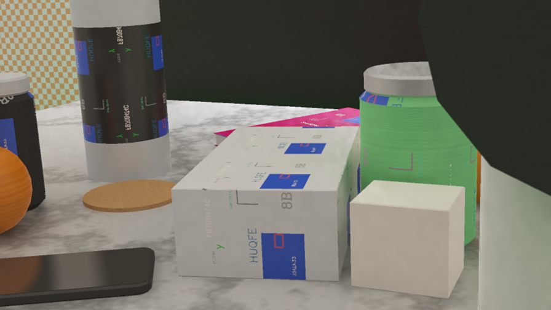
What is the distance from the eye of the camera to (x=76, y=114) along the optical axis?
1156 mm

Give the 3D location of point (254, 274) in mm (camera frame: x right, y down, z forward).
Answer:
(-14, 81, 525)

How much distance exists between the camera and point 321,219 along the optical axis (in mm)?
506

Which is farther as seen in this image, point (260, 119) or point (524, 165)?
point (260, 119)

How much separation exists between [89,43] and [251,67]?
52.0 cm

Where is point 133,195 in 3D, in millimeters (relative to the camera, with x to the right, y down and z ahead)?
(-132, 38, 717)

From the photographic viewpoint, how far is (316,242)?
0.51 metres

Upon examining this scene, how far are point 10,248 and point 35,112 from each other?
14.3cm

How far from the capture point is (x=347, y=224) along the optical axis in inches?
22.69

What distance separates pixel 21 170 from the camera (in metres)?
0.63

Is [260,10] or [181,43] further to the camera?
[181,43]

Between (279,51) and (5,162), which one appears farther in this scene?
(279,51)

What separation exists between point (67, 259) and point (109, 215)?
0.12m

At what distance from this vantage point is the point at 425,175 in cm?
53.2

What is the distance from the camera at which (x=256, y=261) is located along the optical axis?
1.713 ft

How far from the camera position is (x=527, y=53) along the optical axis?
19.9 centimetres

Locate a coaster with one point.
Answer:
[129, 195]

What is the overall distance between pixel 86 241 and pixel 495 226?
0.43 m

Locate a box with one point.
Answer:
[269,205]
